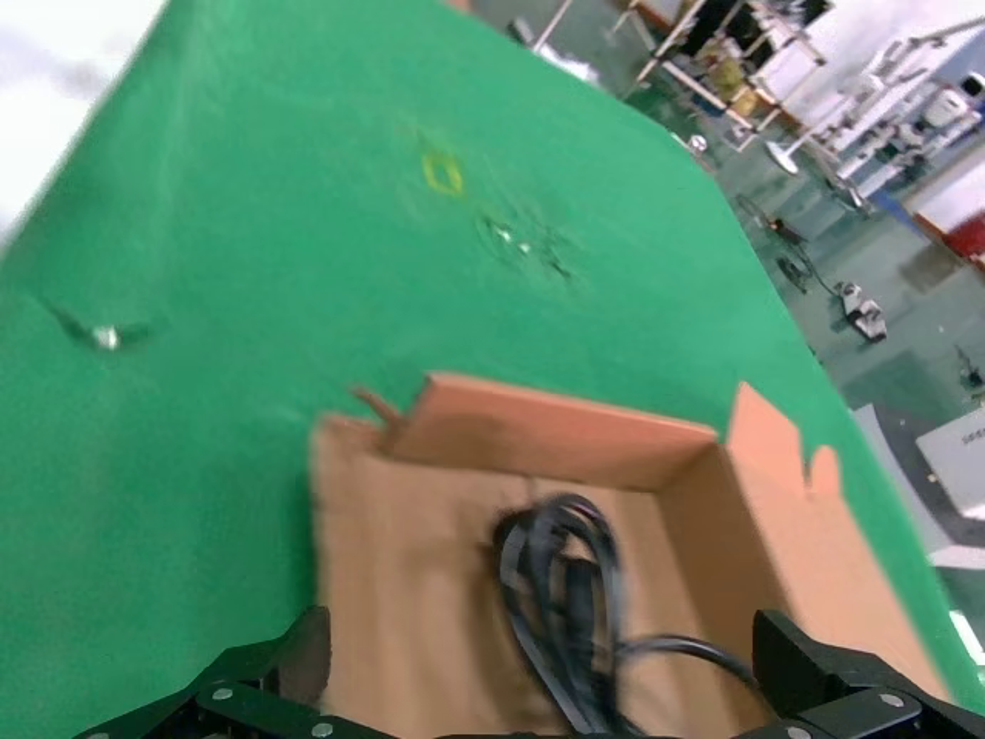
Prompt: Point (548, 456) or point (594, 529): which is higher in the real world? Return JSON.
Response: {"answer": "point (594, 529)"}

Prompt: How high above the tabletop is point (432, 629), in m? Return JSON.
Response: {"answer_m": 0.000}

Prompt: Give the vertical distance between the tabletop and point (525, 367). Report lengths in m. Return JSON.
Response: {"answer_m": 0.000}

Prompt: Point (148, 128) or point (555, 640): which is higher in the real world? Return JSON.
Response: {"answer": "point (555, 640)"}

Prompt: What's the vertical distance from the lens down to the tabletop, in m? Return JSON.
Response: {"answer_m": 0.218}

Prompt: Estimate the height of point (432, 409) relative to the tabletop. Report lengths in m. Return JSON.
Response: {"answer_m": 0.039}

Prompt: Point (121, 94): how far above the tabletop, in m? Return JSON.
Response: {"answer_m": 0.017}

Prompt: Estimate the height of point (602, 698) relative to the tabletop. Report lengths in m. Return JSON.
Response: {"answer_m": 0.037}

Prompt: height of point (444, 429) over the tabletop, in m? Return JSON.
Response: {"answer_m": 0.028}

